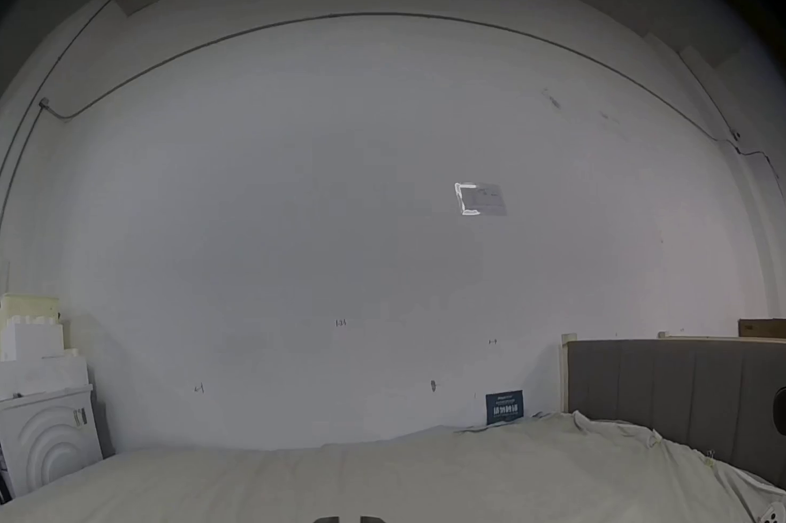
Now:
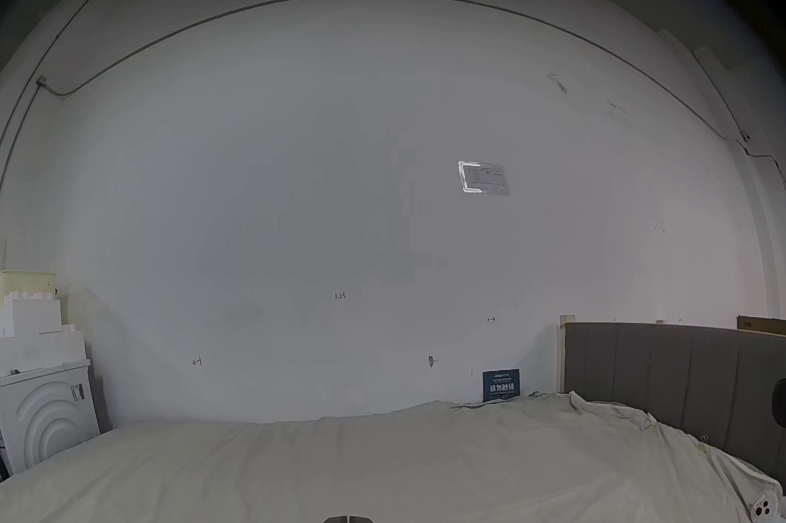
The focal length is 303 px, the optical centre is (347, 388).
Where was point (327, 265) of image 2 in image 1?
[327, 291]
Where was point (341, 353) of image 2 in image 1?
[343, 379]
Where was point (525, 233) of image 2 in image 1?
[523, 253]
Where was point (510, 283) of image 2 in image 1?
[510, 304]
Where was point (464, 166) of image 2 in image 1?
[461, 188]
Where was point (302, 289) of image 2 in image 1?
[303, 316]
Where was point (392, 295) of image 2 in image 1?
[393, 321]
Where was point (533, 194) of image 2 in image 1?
[530, 212]
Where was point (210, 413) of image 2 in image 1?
[212, 440]
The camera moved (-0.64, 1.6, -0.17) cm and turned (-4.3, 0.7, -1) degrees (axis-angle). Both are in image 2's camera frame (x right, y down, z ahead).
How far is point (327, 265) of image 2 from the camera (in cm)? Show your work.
Same point in image 1: (327, 291)
Lens distortion: small
Without the rotation = (327, 291) rotated by (4.3, -0.7, 1) degrees = (325, 265)
Disparity in x = 325 - 327 = -2 px, too small to triangulate
Estimated depth ≈ 112.4 cm
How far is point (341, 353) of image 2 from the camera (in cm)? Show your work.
Same point in image 1: (343, 379)
Lens distortion: small
Without the rotation = (343, 379) rotated by (4.3, -0.7, 1) degrees = (340, 356)
Disparity in y = 356 - 353 = 3 px, too small to triangulate
Estimated depth ≈ 118.5 cm
